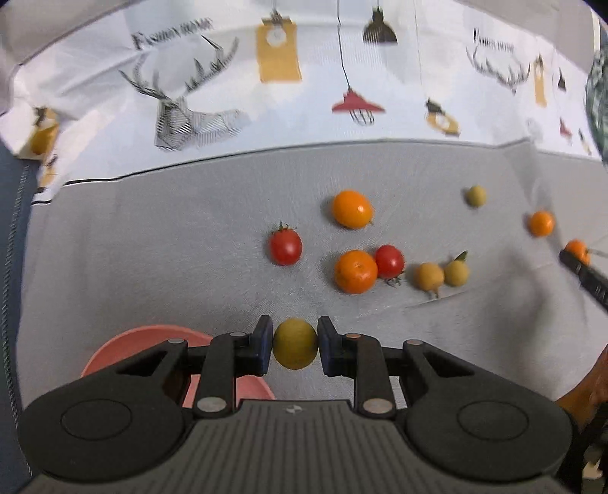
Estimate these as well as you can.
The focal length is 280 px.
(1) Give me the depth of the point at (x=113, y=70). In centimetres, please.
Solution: 28.9
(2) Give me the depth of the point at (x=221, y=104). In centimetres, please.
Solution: 33.4
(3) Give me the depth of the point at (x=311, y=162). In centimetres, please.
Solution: 31.2
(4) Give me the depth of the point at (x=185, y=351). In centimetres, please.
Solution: 9.1
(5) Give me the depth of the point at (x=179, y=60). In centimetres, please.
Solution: 30.9
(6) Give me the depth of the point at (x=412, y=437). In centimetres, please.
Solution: 4.7
